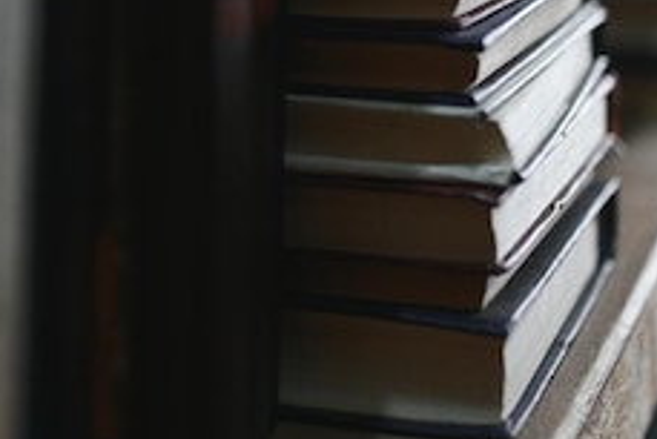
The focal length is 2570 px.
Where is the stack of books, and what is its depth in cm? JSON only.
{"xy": [446, 12], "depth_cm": 103.4}
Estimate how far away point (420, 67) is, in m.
1.041
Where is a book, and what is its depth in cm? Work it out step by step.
Location: (451, 342)
Edge pixels: (285, 411), (612, 265)
Size in pixels = √((612 − 285)² + (411 − 265)²) = 358 px
True size ≈ 14.7 cm
Distance = focal length × true size ÷ size in pixels = 2570 × 14.7 ÷ 358 = 105.5 cm
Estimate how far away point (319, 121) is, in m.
1.051
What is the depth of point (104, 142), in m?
0.875
